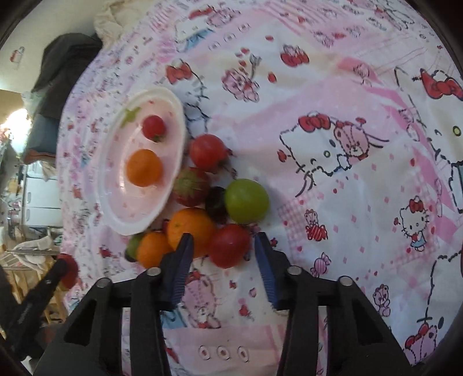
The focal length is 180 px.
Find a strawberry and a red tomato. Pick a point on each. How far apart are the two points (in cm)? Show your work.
Strawberry: at (153, 127), depth ≈ 19.2 cm
Red tomato: at (229, 244), depth ≈ 12.5 cm
Gap in the image plane ≈ 14.5 cm
Depth gap = 19.2 − 12.5 = 6.7 cm
Total distance = √(gap in the image plane² + depth gap²) = √(14.5² + 6.7²) = 16.0 cm
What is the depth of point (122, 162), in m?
0.250
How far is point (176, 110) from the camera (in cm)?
18.0
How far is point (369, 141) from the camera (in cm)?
8.5
